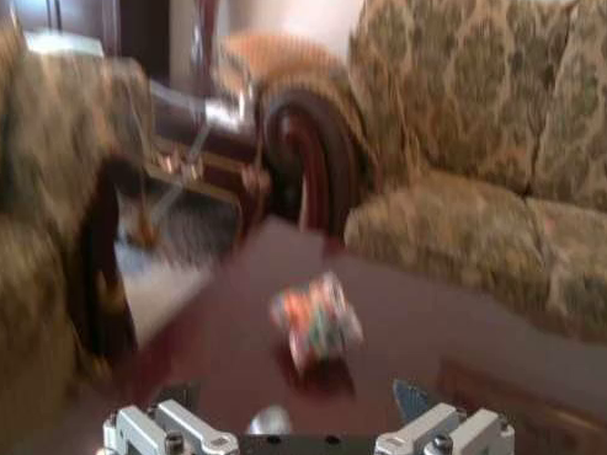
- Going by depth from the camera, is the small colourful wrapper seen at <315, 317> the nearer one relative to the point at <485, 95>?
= Yes.
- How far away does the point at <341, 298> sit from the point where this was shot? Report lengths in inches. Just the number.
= 19.9
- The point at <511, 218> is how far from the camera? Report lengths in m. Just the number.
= 1.238
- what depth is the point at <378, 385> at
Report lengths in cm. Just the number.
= 47.4
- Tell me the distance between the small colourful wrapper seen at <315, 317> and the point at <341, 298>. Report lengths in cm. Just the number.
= 4.3
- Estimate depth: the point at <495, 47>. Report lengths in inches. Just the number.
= 60.7
